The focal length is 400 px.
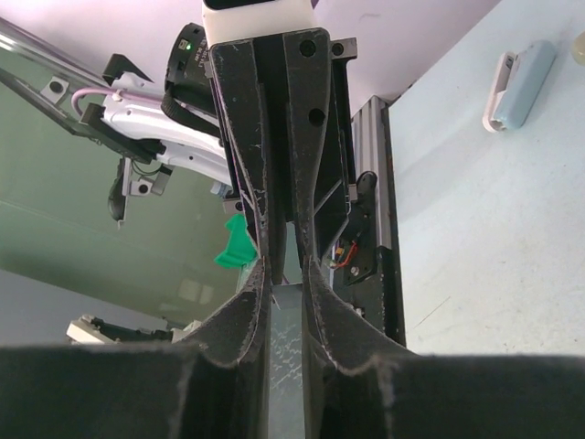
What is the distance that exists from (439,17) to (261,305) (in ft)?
2.396

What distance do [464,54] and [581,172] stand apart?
0.313 meters

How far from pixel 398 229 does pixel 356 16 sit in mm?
387

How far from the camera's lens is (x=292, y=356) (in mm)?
703

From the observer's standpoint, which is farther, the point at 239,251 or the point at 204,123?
the point at 239,251

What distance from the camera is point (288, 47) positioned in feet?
0.602

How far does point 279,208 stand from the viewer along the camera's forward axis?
172 millimetres

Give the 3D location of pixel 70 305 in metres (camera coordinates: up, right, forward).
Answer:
(-0.380, -0.976, 1.722)

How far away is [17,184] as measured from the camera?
1.507 meters

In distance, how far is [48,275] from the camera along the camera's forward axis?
171.8cm

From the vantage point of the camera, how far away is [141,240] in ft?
5.718

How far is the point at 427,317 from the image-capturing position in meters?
0.464

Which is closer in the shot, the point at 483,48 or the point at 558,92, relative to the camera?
the point at 558,92

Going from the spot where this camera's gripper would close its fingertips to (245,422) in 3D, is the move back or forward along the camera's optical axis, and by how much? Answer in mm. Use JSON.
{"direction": "back", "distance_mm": 95}

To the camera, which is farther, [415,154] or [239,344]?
[415,154]

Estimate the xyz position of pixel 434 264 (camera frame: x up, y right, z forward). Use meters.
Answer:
(-0.056, 0.175, 0.486)

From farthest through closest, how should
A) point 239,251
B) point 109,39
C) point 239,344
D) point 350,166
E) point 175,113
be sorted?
point 239,251 > point 109,39 > point 175,113 > point 350,166 > point 239,344

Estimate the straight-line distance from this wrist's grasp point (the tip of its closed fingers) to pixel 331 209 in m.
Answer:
0.073

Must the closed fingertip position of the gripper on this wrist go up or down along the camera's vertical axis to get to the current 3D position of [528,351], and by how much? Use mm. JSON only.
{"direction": "down", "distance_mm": 100}

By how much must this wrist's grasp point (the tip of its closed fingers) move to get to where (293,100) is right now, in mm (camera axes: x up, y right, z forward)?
(72, 2, 33)

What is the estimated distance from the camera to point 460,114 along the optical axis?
21.88 inches

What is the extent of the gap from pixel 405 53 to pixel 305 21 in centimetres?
60.9

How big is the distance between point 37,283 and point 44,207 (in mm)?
368

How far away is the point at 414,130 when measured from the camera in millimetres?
642

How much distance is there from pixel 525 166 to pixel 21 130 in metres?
1.605

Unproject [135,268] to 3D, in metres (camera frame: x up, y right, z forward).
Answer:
(-0.224, -0.718, 1.800)

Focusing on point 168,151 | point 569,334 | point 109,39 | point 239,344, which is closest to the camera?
point 239,344
